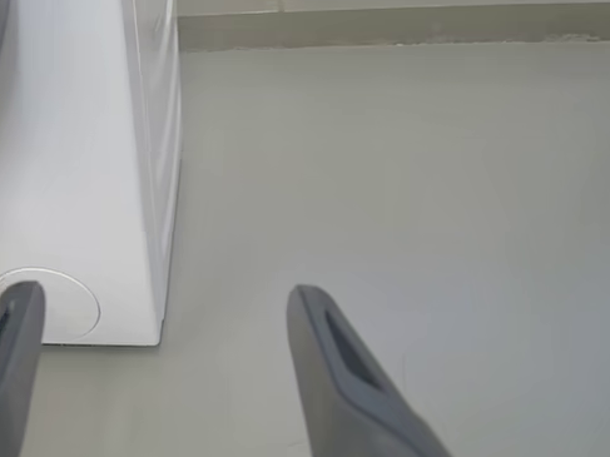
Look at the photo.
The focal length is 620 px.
The distance from the camera to the surface at (122,231) is 18.9 inches.
The camera sees the surface at (492,284) at a depth of 28.2 inches.
The distance between the lens and the surface at (531,410) is 23.6 inches.
The depth of the surface at (209,289) is 26.5 inches.
The distance between the lens and the surface at (110,306) is 21.3 inches.
In the comparison between the surface at (563,210) and the surface at (286,35), the closer to the camera is the surface at (563,210).
